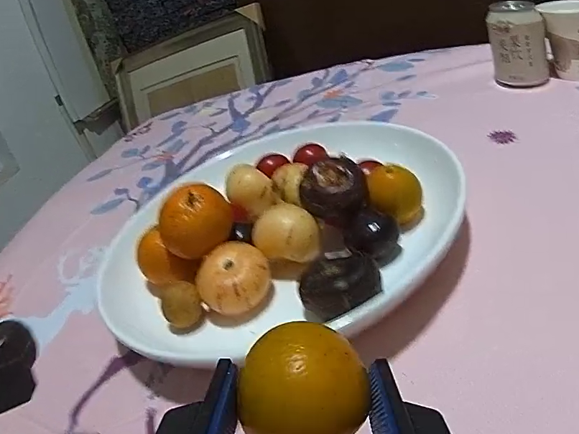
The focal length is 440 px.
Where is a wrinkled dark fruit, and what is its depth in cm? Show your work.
Location: (335, 284)
Edge pixels: (301, 301), (375, 262)
Size in pixels = sqrt((375 - 301)^2 + (301 - 262)^2) = 84 px
Actual size: about 4.2 cm
Depth = focal length * actual size / size in pixels = 440 * 4.2 / 84 = 22.0 cm
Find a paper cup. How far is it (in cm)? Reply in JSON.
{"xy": [571, 21], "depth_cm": 35.1}
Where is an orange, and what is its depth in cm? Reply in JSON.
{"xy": [303, 387], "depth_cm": 10.6}
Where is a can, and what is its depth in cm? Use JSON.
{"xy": [515, 25], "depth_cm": 37.4}
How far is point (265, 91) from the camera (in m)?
0.638
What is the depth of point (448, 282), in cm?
23.8
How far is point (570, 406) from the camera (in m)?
0.158
